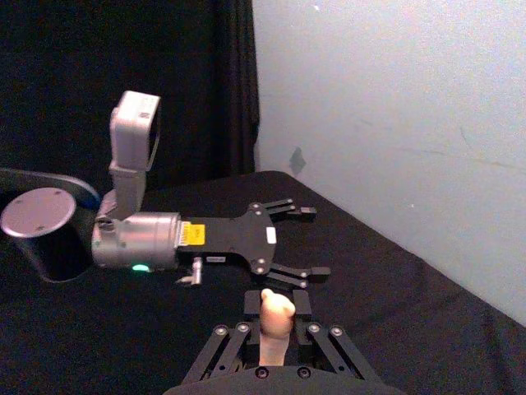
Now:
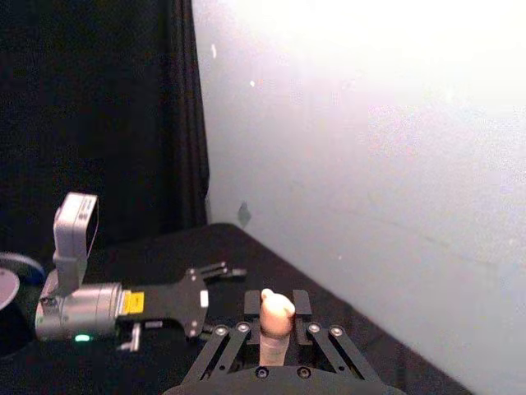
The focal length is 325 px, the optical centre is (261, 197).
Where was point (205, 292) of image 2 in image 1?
[272, 229]
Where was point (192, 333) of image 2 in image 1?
[260, 271]
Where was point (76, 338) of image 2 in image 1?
[135, 267]
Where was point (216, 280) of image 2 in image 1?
[283, 217]
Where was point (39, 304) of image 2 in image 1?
[96, 226]
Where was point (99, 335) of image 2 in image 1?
[159, 266]
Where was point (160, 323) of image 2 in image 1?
[223, 258]
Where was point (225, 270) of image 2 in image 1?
[293, 207]
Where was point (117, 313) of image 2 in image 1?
[176, 244]
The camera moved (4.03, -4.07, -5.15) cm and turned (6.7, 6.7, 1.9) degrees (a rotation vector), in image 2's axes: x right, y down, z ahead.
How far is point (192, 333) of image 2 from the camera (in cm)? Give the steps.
In image 1: (260, 271)
Lens distortion: small
With the camera's turn undone = (260, 271) rotated by (-6.7, -6.7, -1.9) degrees = (224, 314)
Shift in x = 224 − 192 = 32 px
Pixels from centre = 224 − 261 = -37 px
Depth = (focal length × move right − pixels from centre × move ahead) ÷ shift = (325 × 4.03 − (-37) × (-5.15)) ÷ 32 = (1309.75 − 190.55) ÷ 32 = 1119.2 ÷ 32 = 35.0 cm
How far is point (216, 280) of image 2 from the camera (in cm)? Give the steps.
In image 1: (283, 217)
Lens distortion: small
With the camera's turn undone = (283, 217) rotated by (-6.7, -6.7, -1.9) degrees = (246, 255)
Shift in x = 246 − 216 = 30 px
Pixels from centre = 246 − 261 = -15 px
Depth = (focal length × move right − pixels from centre × move ahead) ÷ shift = (325 × 4.03 − (-15) × (-5.15)) ÷ 30 = (1309.75 − 77.25) ÷ 30 = 1232.5 ÷ 30 = 41.1 cm
